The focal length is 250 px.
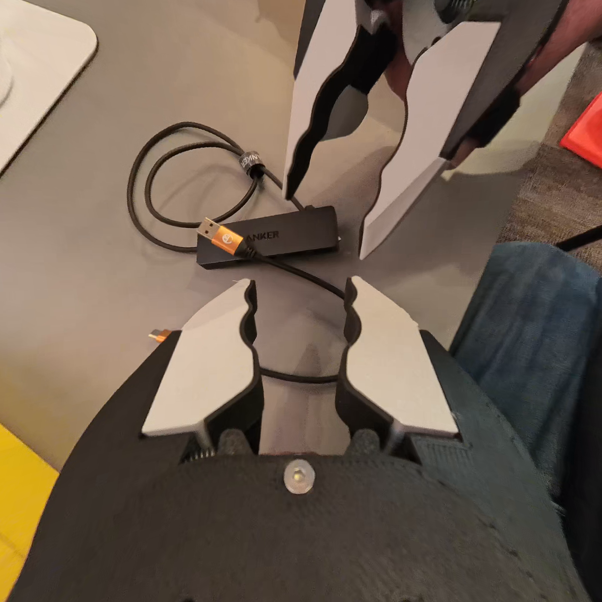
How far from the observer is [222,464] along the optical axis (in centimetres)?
5.1

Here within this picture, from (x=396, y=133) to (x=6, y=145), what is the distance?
0.353m

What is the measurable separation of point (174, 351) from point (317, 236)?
0.123 metres

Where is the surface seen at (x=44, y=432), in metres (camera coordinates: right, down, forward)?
(-0.187, 0.096, 0.184)

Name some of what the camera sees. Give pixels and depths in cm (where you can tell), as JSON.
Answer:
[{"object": "grey table", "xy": [81, 261], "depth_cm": 20.9}, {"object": "small orange plug", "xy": [159, 335]}, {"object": "orange shell", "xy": [221, 236], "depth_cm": 17.4}, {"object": "black USB hub", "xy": [309, 224], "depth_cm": 17.8}]

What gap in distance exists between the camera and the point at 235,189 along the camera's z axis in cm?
21.5

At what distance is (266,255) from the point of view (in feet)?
0.597

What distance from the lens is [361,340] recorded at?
0.086 m

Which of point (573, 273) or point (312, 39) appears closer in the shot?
point (312, 39)

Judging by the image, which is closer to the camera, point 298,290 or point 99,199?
point 298,290

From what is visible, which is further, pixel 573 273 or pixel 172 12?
pixel 172 12

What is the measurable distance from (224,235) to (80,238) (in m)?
0.140

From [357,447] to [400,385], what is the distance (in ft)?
0.075

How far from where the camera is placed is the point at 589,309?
21.1 cm

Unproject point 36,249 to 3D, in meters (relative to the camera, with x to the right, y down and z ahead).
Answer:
(-0.223, -0.044, 0.213)

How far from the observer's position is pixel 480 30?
0.294 feet

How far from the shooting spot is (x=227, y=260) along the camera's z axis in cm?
18.9

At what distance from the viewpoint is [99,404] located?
7.31 inches
